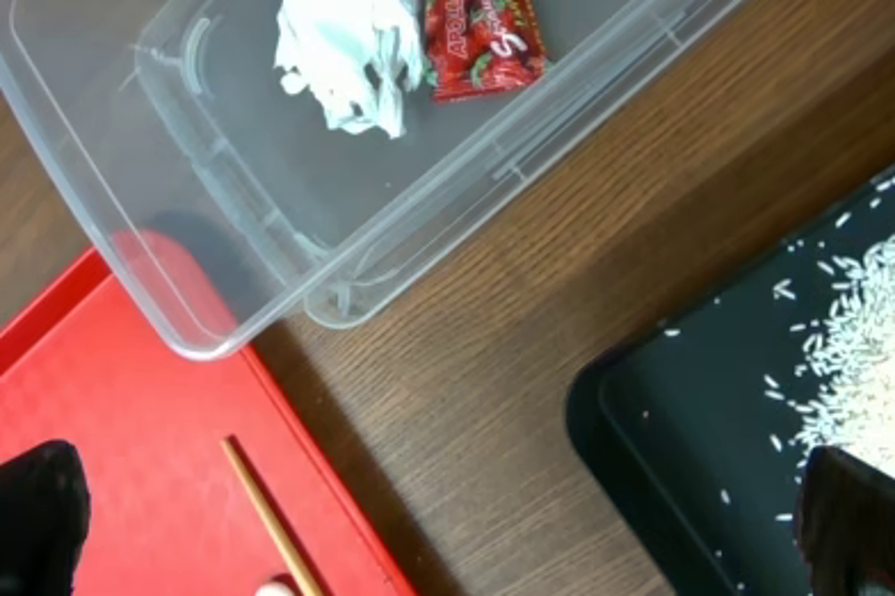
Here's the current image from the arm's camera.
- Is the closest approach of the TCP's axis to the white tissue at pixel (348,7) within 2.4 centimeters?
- No
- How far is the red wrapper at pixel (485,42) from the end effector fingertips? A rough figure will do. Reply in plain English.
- I'd put it at 24 centimeters.
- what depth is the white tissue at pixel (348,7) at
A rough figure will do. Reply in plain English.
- I'd estimate 32 centimeters.
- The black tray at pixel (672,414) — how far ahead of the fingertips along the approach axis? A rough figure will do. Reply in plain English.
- Around 17 centimeters forward.
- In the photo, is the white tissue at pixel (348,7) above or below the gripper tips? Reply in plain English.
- In the photo, the white tissue at pixel (348,7) is above the gripper tips.
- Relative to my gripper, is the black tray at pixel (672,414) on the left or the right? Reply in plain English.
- Confirmed: right.
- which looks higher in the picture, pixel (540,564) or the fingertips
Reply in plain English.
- In the picture, the fingertips appear higher than pixel (540,564).
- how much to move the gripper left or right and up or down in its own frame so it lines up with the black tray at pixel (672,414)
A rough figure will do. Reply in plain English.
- Move 9 centimeters right and 13 centimeters down.
